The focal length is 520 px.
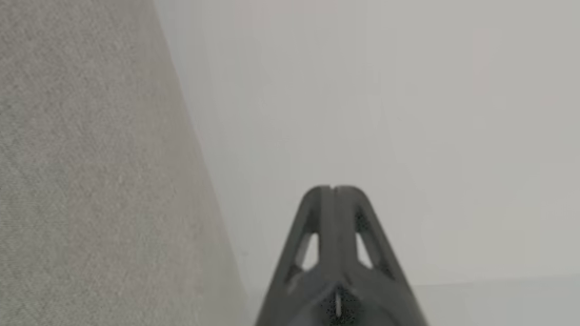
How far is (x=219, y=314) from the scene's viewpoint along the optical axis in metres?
0.477

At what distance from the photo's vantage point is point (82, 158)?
271 mm

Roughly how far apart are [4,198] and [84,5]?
0.397 ft

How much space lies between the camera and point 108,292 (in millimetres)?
288

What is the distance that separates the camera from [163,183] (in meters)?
0.372

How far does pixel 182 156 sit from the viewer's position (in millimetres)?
418

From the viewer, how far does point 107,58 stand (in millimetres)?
306

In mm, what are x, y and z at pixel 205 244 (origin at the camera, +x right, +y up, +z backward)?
(-71, -69, -457)

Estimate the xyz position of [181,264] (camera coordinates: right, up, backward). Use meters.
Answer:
(-0.078, -0.073, -0.391)

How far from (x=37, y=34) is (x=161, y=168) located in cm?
14.9

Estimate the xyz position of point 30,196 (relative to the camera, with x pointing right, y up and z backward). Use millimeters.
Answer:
(-110, -14, -231)

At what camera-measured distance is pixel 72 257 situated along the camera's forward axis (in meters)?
0.258

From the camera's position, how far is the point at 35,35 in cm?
24.0

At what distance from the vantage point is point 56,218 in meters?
0.248
